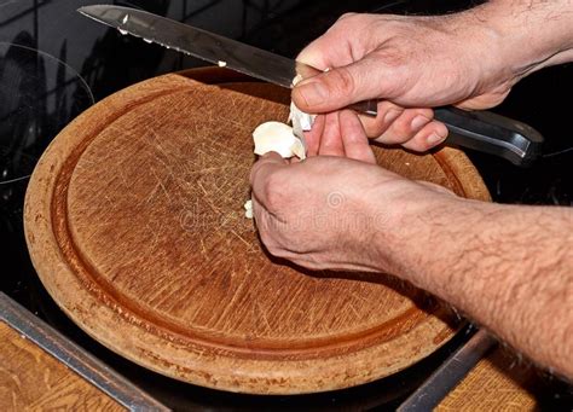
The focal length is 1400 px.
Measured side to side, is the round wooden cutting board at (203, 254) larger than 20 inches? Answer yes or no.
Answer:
No
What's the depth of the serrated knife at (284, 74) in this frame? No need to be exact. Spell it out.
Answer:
Thirty-three inches
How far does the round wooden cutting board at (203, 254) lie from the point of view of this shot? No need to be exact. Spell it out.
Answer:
Thirty-three inches
